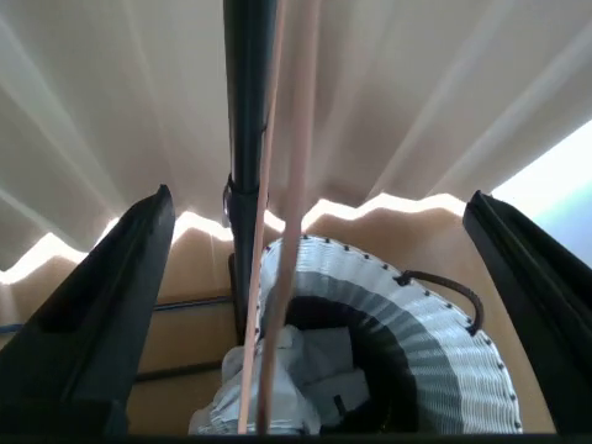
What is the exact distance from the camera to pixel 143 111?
62.7 centimetres

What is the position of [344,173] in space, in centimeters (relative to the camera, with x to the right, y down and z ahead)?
(12.3, -12.5, 103.5)

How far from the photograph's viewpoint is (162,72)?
56.2 centimetres

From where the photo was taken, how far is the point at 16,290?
36.29 inches

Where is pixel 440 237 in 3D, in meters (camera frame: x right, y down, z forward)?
(0.407, 0.043, 1.139)

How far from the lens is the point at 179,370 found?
3.022 ft

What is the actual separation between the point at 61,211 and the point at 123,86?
0.400m

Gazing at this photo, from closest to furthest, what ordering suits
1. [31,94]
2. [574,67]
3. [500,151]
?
[31,94]
[574,67]
[500,151]

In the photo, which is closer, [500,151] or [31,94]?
[31,94]

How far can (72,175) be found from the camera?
73.0 centimetres

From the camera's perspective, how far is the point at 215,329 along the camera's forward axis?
96.2cm

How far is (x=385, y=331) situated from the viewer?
32.23 inches

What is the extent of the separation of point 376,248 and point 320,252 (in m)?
0.434

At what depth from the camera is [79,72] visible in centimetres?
51.4

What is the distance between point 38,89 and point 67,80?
0.123ft

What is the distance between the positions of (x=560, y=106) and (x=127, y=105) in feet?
2.698

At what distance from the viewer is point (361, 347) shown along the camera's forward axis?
889 mm

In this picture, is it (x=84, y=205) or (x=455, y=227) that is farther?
(x=455, y=227)

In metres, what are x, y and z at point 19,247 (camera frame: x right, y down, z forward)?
(-0.635, 0.058, 0.913)

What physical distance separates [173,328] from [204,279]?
0.135 metres

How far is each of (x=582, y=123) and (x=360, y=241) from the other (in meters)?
0.556

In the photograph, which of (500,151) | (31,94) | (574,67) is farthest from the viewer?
(500,151)
